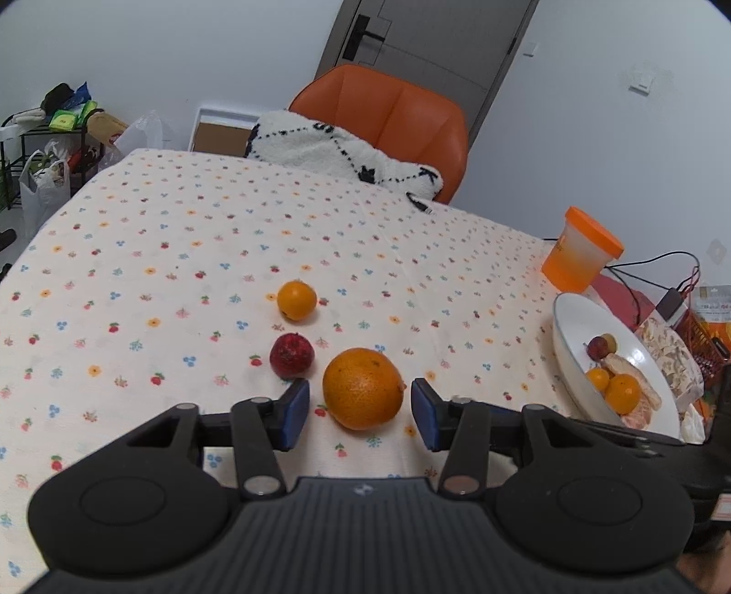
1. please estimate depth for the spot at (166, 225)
~245 millimetres
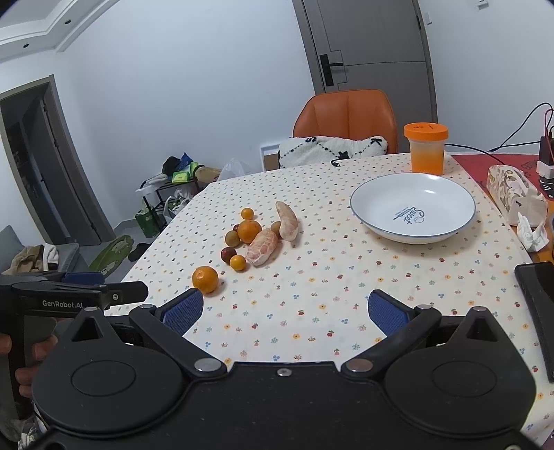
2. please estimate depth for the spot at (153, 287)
~398 millimetres
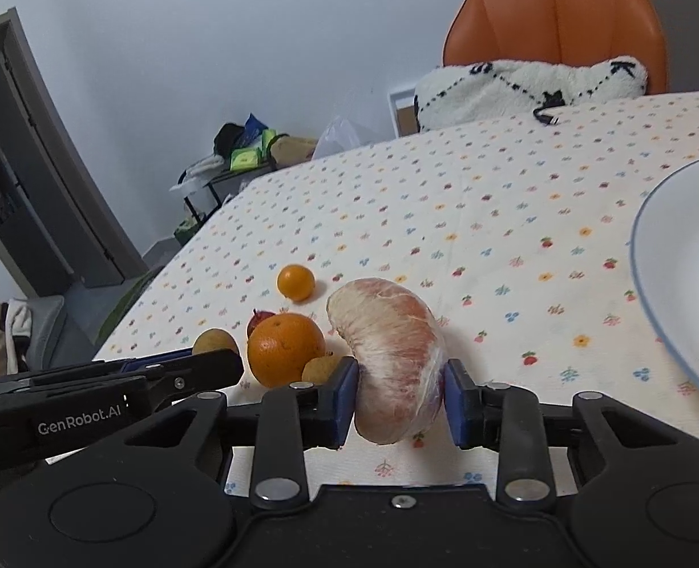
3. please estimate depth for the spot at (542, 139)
~350 millimetres
